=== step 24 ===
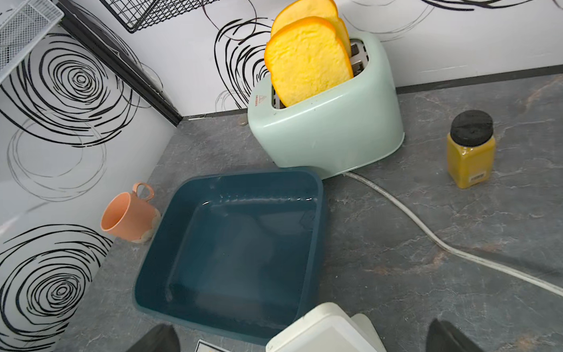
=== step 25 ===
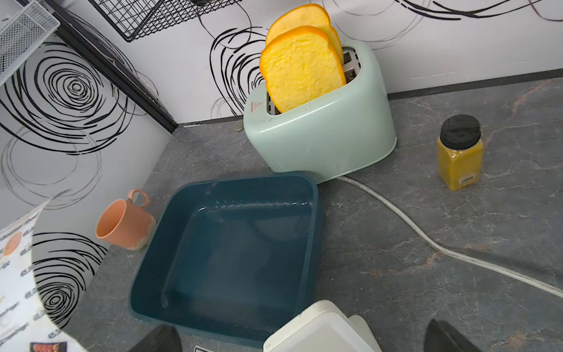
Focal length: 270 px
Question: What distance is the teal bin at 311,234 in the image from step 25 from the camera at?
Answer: 381 mm

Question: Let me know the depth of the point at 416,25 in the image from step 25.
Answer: 444 mm

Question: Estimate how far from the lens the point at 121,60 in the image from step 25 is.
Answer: 806 mm

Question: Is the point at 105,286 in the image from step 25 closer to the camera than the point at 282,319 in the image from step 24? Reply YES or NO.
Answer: NO

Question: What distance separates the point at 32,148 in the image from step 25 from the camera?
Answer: 682 mm

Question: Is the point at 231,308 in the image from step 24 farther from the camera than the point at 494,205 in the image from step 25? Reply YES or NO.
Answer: YES

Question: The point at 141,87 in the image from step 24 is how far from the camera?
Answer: 847 mm

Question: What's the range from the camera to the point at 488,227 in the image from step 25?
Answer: 334 mm

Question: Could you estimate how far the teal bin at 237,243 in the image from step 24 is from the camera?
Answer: 520 mm

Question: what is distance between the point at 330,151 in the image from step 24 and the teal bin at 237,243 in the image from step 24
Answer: 246 mm

